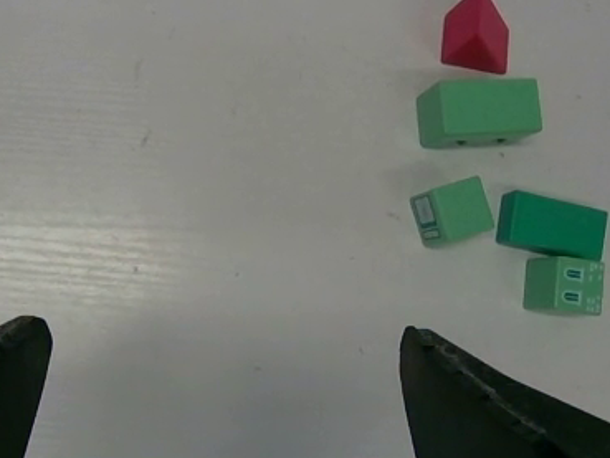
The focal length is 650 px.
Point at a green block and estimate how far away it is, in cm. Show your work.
Position in the image: (462, 109)
Opposite edges: (419, 115), (539, 108)
Apparent size = √((539 - 419)² + (115 - 108)²) = 120 px
Physical size ≈ 6.4 cm
Depth = focal length · physical size / apparent size = 650 · 6.4 / 120 = 34.7 cm
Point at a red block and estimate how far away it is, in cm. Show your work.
Position in the image: (475, 38)
Opposite edges: (443, 26), (507, 31)
Apparent size = √((507 - 443)² + (31 - 26)²) = 64 px
Physical size ≈ 3.7 cm
Depth = focal length · physical size / apparent size = 650 · 3.7 / 64 = 37.6 cm
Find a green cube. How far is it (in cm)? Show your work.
Position in the image: (561, 283)
Opposite edges: (562, 313), (566, 257)
Apparent size = √((566 - 562)² + (313 - 257)²) = 56 px
Physical size ≈ 3.0 cm
Depth = focal length · physical size / apparent size = 650 · 3.0 / 56 = 34.8 cm
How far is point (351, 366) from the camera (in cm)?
35.5
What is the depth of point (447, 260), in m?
0.369
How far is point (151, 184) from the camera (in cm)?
34.5
